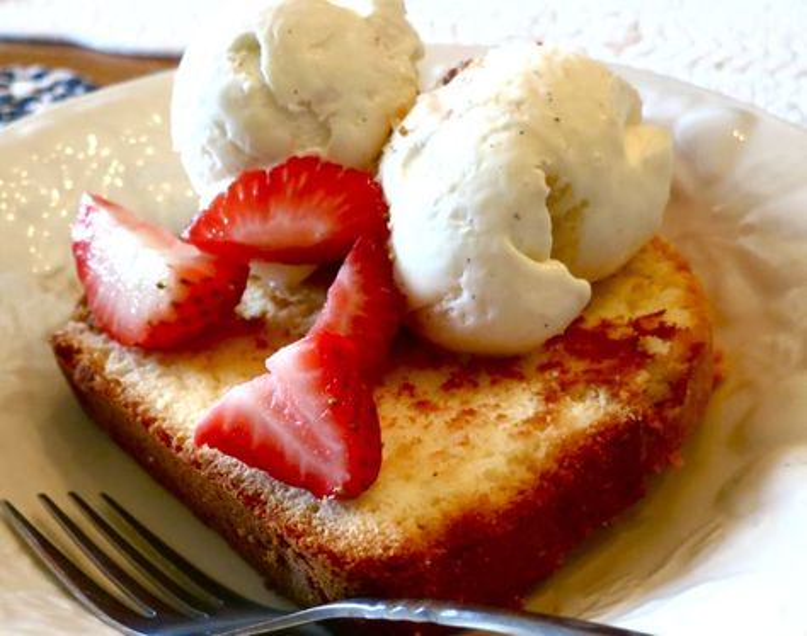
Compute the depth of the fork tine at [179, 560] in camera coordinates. approx. 31.4 cm
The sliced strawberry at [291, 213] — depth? approx. 32.1 cm
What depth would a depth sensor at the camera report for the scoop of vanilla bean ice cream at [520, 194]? approx. 29.9 cm
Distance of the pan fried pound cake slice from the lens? approx. 29.9 cm
